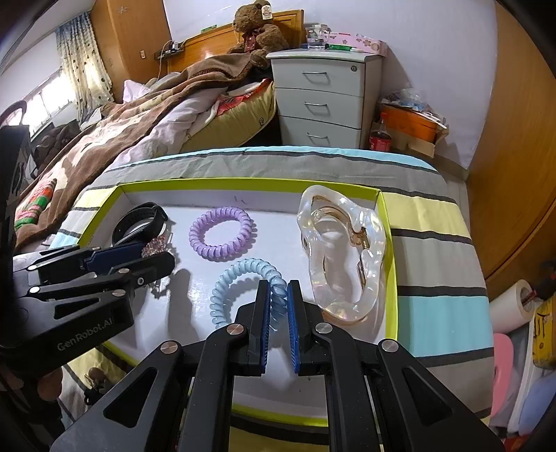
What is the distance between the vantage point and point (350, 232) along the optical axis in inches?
5.18

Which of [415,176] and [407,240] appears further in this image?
[415,176]

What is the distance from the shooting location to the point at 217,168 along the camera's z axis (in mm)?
241

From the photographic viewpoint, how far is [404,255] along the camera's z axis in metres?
0.144

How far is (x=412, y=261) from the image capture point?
0.460ft

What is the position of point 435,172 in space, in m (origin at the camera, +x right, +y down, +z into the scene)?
(0.195, -0.074, 0.201)

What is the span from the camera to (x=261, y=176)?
221mm

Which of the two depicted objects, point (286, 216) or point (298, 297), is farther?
point (286, 216)

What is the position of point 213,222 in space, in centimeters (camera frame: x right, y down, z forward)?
(-5.6, -1.0, 18.4)

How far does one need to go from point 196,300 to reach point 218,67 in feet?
3.425

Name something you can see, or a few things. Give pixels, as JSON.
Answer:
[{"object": "pale blue spiral hair tie", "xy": [245, 289]}]

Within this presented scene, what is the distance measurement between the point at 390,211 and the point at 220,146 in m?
0.721

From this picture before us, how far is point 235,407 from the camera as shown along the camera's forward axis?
3.09 inches

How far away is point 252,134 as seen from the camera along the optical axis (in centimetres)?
83.7

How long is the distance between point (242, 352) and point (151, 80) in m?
2.277

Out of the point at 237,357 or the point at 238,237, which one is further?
the point at 238,237

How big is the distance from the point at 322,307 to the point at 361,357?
40 millimetres

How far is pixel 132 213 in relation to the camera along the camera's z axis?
0.192 metres
